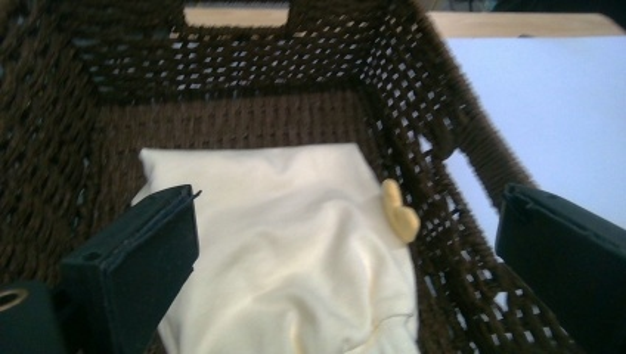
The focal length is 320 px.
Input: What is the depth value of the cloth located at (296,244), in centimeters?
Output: About 24 centimeters.
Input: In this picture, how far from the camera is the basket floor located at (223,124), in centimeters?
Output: Approximately 29 centimeters.
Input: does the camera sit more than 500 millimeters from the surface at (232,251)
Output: No.
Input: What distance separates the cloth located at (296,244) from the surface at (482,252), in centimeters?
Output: I'd say 13 centimeters.
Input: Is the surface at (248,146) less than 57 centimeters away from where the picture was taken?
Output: Yes.
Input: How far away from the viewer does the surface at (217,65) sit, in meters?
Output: Somewhere near 0.29 meters.
